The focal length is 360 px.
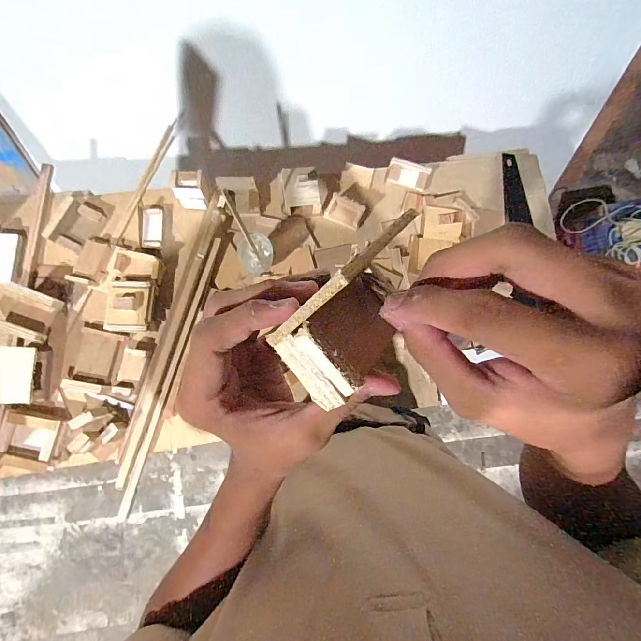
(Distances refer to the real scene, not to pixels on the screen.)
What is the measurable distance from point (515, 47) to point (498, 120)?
0.626 feet

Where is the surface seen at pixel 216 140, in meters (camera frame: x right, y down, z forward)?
(-0.339, -0.589, 1.174)

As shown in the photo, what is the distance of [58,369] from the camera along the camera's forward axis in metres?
0.677

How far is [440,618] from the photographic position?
0.626 feet

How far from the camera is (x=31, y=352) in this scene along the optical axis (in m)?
0.618

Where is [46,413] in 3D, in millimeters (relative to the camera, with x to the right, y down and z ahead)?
(-494, 168, 648)

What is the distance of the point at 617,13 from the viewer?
96.2 cm

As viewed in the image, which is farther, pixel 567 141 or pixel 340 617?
pixel 567 141

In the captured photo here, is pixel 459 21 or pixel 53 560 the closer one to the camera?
pixel 459 21

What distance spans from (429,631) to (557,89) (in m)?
1.437

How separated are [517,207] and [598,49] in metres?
0.645

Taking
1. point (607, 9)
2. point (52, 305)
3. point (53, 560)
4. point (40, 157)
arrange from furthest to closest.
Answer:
point (53, 560) → point (40, 157) → point (607, 9) → point (52, 305)

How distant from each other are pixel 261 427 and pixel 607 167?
87.07 inches

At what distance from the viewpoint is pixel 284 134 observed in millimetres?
1174

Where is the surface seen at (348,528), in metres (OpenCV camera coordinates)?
(0.022, 0.161, 0.278)

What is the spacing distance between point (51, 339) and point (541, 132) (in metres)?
1.507

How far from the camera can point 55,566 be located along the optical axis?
52.88 inches

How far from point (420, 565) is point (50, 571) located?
173.6 cm

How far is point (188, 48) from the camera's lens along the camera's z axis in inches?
38.62

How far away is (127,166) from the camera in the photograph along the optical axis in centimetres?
119.2

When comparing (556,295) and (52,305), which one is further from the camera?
(52,305)

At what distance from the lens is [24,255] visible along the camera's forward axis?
69.2 centimetres

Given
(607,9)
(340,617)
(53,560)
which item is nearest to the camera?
(340,617)
